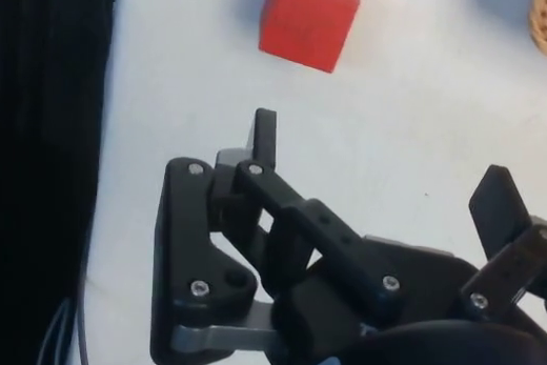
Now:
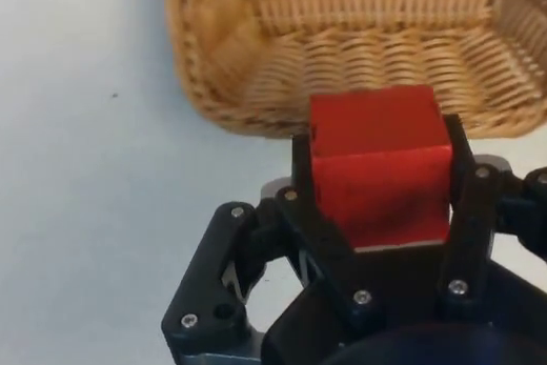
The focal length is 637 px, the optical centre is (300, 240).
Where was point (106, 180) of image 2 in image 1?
[359, 64]
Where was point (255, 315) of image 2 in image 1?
[396, 223]
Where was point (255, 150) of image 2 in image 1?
[491, 79]
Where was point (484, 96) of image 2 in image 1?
out of view
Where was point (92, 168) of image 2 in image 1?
[354, 49]
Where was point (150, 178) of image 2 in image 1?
[395, 74]
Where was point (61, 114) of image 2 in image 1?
out of view
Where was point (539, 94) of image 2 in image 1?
out of view
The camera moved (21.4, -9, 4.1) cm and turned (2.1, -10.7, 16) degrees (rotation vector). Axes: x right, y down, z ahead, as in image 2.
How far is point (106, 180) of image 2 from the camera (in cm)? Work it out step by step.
Match in image 1: (359, 64)
Lens distortion: small
With the camera's turn undone = (359, 64) rotated by (-2.1, 10.7, -16) degrees = (430, 58)
Shift in x = 430 - 106 = 324 px
Pixels from centre = 430 - 300 = 130 px
Depth = (focal length * move right - pixels from centre * move ahead) / shift = (637 * 21.4 - 130 * 4.1) / 324 = (13631.8 - 533) / 324 = 13098.8 / 324 = 40.4 cm
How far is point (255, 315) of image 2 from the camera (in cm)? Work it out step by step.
Match in image 1: (396, 223)
Lens distortion: small
With the camera's turn undone = (396, 223) rotated by (-2.1, 10.7, -16) degrees = (515, 202)
Shift in x = 515 - 255 = 260 px
Pixels from centre = 515 - 300 = 215 px
Depth = (focal length * move right - pixels from centre * move ahead) / shift = (637 * 21.4 - 215 * 4.1) / 260 = (13631.8 - 881.5) / 260 = 12750.3 / 260 = 49.0 cm
